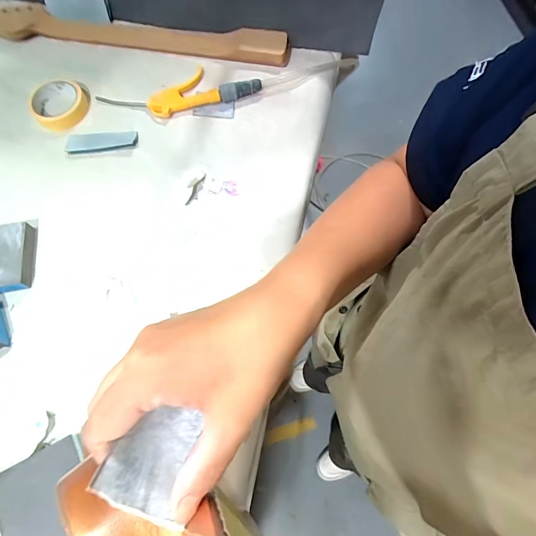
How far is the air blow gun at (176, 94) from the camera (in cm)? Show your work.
Endpoints: (95, 97), (262, 83)
True span ≈ 29.5 cm
Apparent span = √((262 - 95)² + (97 - 83)²) = 168 px
Focal length ≈ 360 px
Depth = focal length · true span / apparent span = 360 · 29.5 / 168 = 63.2 cm
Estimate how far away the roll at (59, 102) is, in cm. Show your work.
Endpoints: (29, 105), (89, 105)
True span ≈ 10.6 cm
Apparent span = 89 - 29 = 60 px
Depth = focal length · true span / apparent span = 360 · 10.6 / 60 = 63.6 cm
